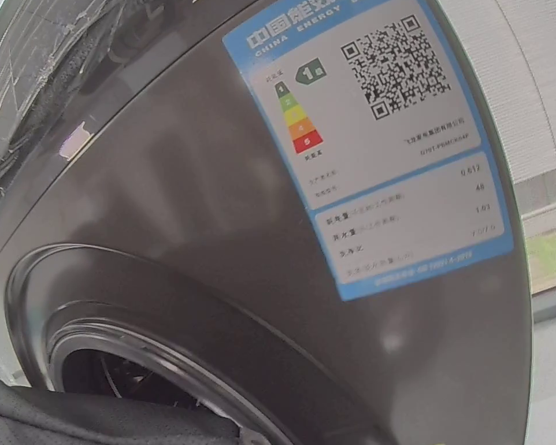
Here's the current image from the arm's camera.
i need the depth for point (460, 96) The depth of point (460, 96) is 8.7 cm.
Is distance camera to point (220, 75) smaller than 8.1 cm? Nope
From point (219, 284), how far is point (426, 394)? The distance separating point (219, 284) and point (426, 394) is roughly 10.6 cm.
